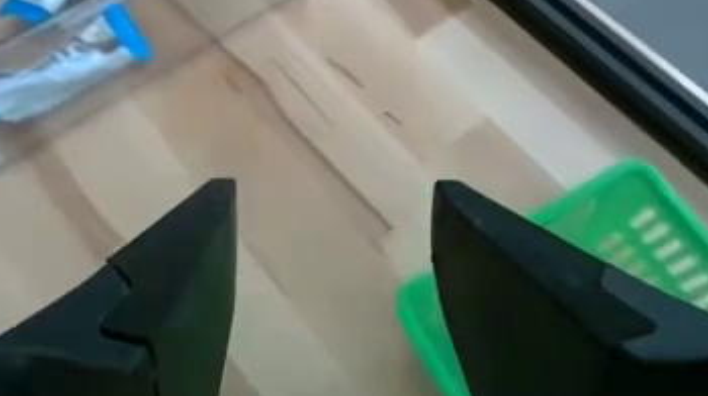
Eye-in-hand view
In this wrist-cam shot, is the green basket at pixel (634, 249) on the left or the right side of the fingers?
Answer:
Right, I think.
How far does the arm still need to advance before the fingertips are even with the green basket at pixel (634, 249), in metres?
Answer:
0.125 metres along the approach axis.
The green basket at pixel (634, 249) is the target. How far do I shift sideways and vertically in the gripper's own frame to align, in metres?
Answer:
Go 0.125 metres to the right and 0.088 metres down.
